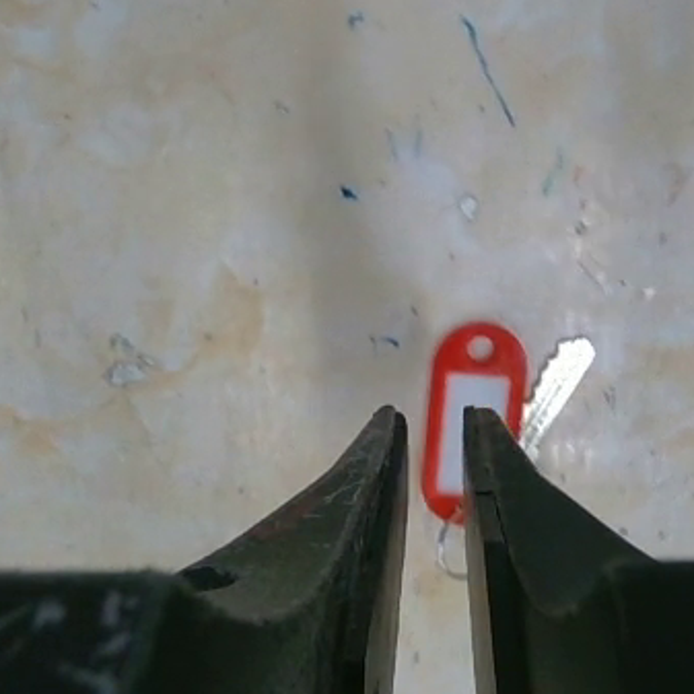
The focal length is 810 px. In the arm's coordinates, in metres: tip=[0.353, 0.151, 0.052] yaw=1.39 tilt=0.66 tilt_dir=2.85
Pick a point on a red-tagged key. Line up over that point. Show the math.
Red-tagged key: at (480, 367)
Going straight down, the gripper lands at: (427, 366)
Error right in the image ≈ 0.012 m
Error up in the image ≈ -0.001 m
Image right, in the arm's axes = (cos(yaw), sin(yaw)) = (cos(1.39), sin(1.39)) = (0.180, 0.984)
Image up, in the arm's axes = (-sin(yaw), cos(yaw)) = (-0.984, 0.180)
Move = error right × image right + error up × image up = 0.012 × (0.180, 0.984) + (-0.001) × (-0.984, 0.180) = (0.003, 0.012) m
Target = tip + move = (0.353, 0.151) + (0.003, 0.012) = (0.356, 0.163) m
Distance to move = √(0.003² + 0.012²) = 0.012 m
Lined up to begin with (within 0.02 m)? 0.012 < 0.02, so yes
